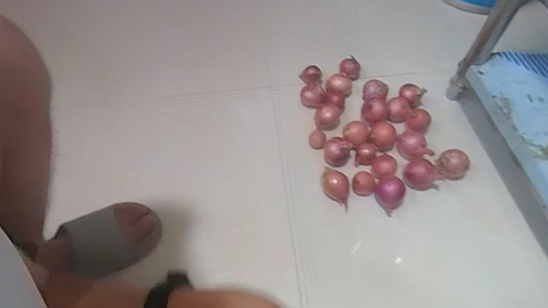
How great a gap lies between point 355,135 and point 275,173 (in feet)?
0.62

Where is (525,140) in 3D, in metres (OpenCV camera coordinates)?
(0.425, -0.023, 0.553)

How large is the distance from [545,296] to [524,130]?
264 mm

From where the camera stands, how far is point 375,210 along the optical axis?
0.60 meters

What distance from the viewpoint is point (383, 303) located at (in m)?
0.57

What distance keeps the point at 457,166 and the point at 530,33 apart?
0.75 meters

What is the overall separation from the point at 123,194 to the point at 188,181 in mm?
118

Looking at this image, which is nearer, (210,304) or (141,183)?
(210,304)

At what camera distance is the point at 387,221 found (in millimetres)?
595

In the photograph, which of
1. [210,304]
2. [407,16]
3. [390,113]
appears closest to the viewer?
[210,304]

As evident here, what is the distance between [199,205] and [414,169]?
395 mm

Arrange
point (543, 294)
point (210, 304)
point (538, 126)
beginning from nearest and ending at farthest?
point (210, 304)
point (543, 294)
point (538, 126)

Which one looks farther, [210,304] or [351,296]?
[351,296]

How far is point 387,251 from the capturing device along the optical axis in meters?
0.59

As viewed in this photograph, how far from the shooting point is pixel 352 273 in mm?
596

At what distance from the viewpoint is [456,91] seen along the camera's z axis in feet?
2.44

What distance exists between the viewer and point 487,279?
522mm

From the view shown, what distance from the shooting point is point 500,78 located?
635mm

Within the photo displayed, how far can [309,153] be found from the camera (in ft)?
2.14

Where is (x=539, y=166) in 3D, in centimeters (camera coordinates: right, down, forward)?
(42.9, 2.0, 52.8)

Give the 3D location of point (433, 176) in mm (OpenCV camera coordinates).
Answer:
(286, 40, 589)

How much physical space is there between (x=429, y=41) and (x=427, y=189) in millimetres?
712

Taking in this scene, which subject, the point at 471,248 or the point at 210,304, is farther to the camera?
the point at 471,248
